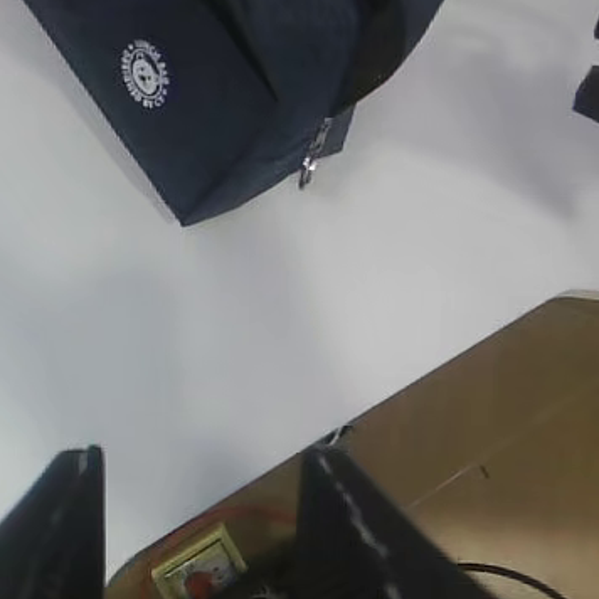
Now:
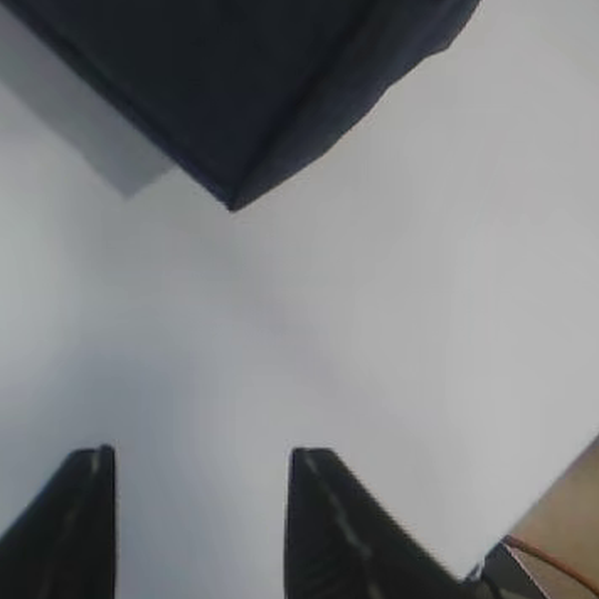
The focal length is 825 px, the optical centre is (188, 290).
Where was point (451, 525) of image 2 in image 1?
[323, 411]
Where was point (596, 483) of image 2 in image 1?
[540, 538]
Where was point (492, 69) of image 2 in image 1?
[398, 142]
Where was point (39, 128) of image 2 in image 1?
[106, 138]
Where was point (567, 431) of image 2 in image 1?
[408, 369]
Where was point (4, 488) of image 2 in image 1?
[55, 340]
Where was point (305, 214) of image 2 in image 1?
[262, 212]
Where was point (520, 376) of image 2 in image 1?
[383, 331]
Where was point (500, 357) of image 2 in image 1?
[372, 317]
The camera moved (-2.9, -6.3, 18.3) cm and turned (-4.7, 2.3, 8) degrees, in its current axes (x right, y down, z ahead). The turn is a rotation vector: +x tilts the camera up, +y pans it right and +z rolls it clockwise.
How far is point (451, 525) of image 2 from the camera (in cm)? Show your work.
Match in image 1: (323, 411)
Lens distortion: small
With the camera's turn undone = (323, 411) rotated by (4.7, -2.3, -8) degrees = (299, 325)
Disparity in y = 325 - 525 = -200 px
Pixels from centre = 325 - 290 = 35 px
Depth = (focal length * move down - pixels from centre * move ahead) / disparity = (825 * (-6.3) - 35 * 18.3) / (-200) = (-5197.5 - 640.5) / (-200) = -5838 / (-200) = 29.2 cm
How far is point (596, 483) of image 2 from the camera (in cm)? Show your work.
Match in image 1: (540, 538)
Lens distortion: small
With the camera's turn undone = (540, 538) rotated by (4.7, -2.3, -8) degrees = (521, 416)
Disparity in x = 521 - 596 = -75 px
Pixels from centre = 521 - 188 = 333 px
Depth = (focal length * move right - pixels from centre * move ahead) / disparity = (825 * (-2.9) - 333 * 18.3) / (-75) = (-2392.5 - 6093.9) / (-75) = -8486.4 / (-75) = 113.2 cm
